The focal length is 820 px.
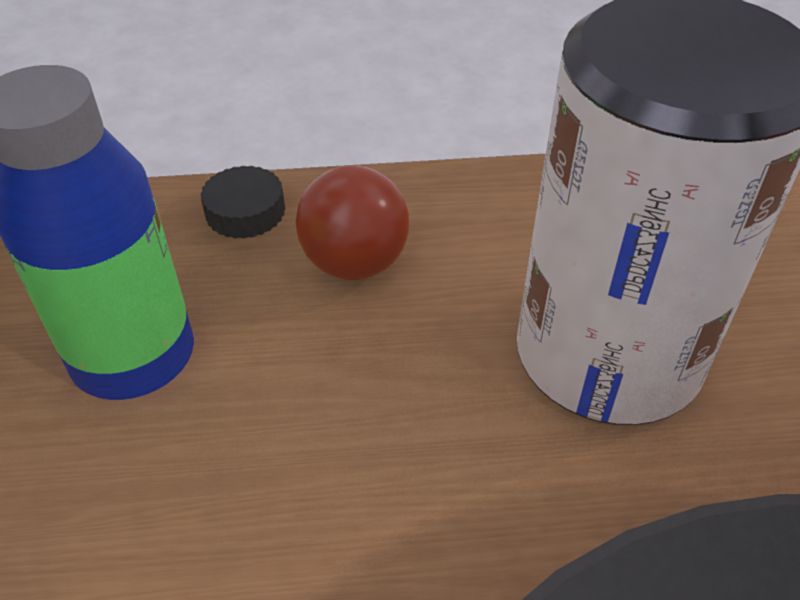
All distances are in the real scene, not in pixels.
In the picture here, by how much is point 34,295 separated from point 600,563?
0.587ft

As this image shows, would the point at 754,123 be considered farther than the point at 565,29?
No

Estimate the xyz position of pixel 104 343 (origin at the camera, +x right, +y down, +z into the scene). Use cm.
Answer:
(-9.3, 1.4, 25.8)

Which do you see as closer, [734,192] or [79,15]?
[734,192]

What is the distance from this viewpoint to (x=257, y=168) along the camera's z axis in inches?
13.68

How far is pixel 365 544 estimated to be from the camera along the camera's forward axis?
24.5cm

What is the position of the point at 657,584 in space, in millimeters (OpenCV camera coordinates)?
(64, 70, 203)

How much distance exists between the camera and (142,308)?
257 millimetres

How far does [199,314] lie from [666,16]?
0.622 feet

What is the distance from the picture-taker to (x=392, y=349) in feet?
0.968

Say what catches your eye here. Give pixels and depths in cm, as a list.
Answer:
- ball (352, 222): 28.8 cm
- cap (243, 201): 33.3 cm

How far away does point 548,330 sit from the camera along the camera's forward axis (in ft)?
0.842

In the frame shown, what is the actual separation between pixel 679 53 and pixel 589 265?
0.059 m

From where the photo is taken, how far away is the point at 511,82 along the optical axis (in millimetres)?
1642

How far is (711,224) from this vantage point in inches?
7.99

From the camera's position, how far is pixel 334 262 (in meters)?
0.296

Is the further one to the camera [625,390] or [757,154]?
[625,390]

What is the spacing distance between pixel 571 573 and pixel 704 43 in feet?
0.438
